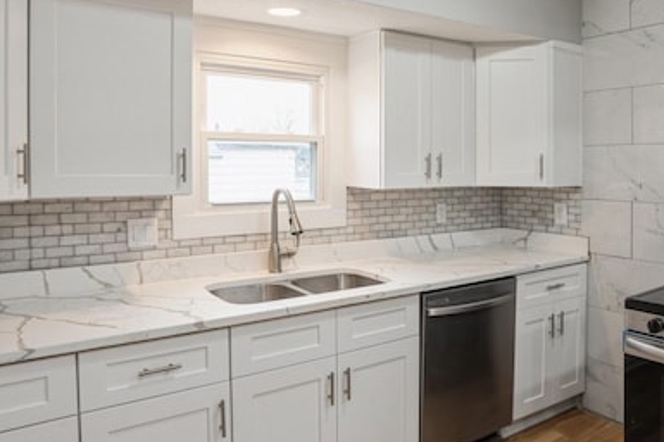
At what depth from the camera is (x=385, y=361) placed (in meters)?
2.33

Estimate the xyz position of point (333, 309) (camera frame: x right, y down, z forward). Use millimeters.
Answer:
(13, 344, 2160)

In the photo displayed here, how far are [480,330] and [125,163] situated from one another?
1.74m

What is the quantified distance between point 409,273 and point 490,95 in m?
1.19

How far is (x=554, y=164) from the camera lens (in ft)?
9.47

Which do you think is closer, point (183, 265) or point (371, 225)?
point (183, 265)

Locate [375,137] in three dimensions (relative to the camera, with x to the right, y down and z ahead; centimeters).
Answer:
(23, -43, 270)

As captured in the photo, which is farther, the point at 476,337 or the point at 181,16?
the point at 476,337

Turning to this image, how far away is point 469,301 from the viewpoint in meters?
2.51

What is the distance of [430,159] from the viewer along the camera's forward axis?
2877 millimetres

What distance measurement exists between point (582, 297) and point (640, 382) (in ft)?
3.28

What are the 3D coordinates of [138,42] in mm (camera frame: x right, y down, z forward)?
(-731, -683, 2032)

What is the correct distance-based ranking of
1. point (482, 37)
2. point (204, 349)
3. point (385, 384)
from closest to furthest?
1. point (204, 349)
2. point (385, 384)
3. point (482, 37)

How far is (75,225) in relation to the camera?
225 cm

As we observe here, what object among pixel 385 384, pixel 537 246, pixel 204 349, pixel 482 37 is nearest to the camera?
pixel 204 349

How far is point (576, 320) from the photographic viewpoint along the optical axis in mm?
3029

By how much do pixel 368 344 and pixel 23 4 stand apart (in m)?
1.78

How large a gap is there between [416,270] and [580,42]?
1.67 metres

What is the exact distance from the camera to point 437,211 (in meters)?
3.31

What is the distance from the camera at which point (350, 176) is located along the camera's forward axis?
2.89m

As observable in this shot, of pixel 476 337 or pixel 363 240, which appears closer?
pixel 476 337

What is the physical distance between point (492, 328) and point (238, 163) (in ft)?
4.88

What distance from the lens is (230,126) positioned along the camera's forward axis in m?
2.65
